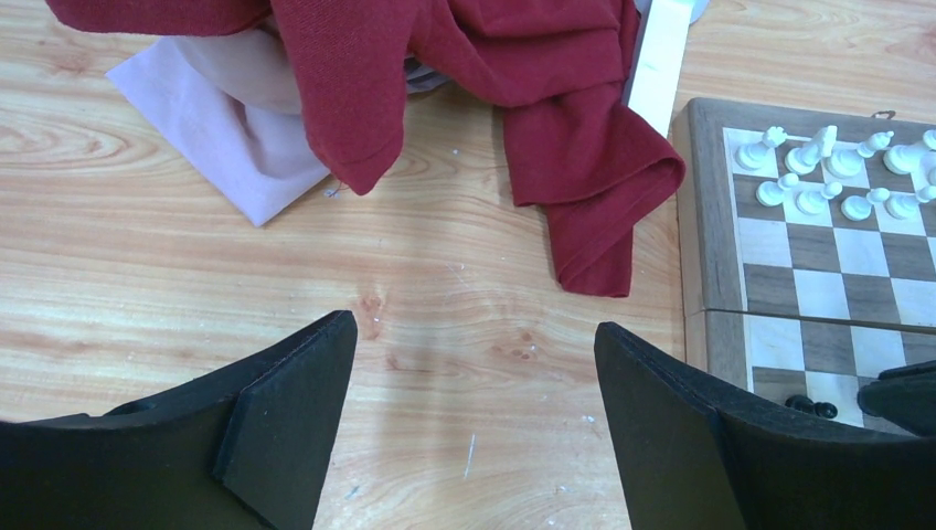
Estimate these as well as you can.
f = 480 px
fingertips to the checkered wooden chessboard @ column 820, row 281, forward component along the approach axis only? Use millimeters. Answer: 94 millimeters
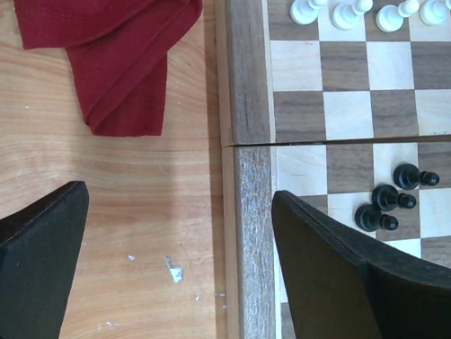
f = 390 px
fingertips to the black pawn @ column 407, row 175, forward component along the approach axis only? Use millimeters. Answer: 54 millimeters
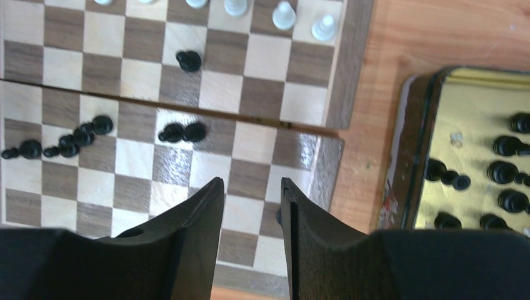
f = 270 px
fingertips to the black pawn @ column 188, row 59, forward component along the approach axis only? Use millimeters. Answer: 90 millimeters
